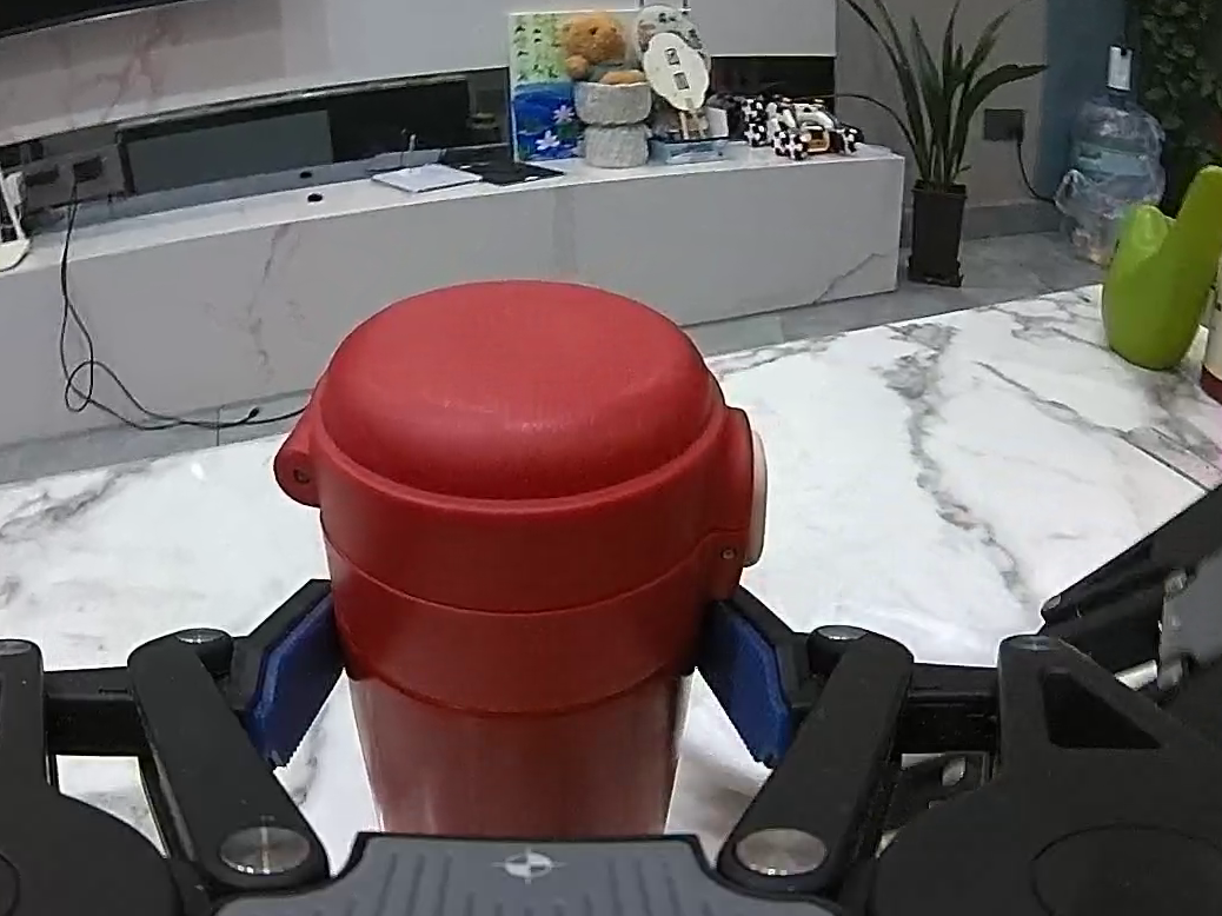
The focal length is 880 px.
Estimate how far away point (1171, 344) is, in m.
0.482
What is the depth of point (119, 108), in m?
1.443
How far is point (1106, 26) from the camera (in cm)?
200.0
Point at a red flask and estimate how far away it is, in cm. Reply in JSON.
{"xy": [531, 478], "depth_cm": 10.1}
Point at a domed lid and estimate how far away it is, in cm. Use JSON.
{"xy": [518, 387], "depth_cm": 10.7}
